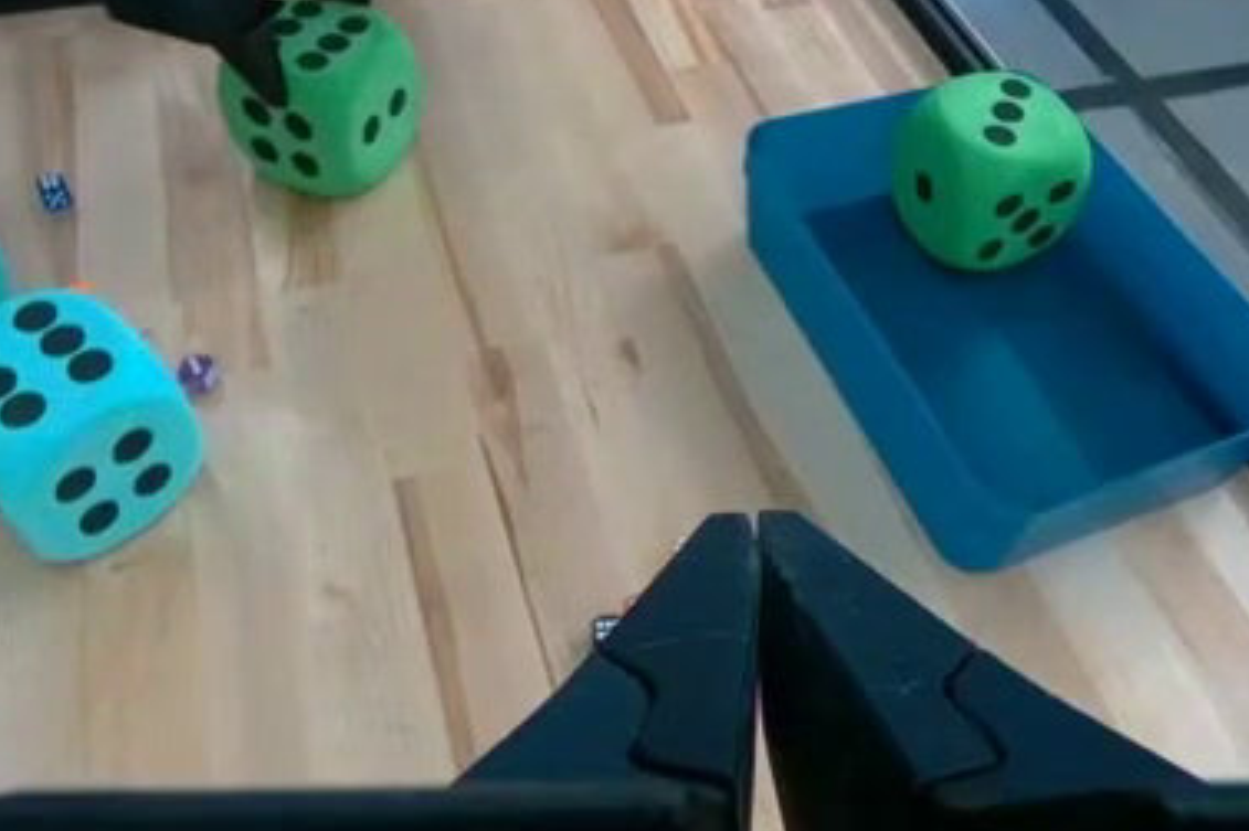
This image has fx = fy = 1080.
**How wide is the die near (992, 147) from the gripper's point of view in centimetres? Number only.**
10.2

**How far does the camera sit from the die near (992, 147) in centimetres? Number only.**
54.3

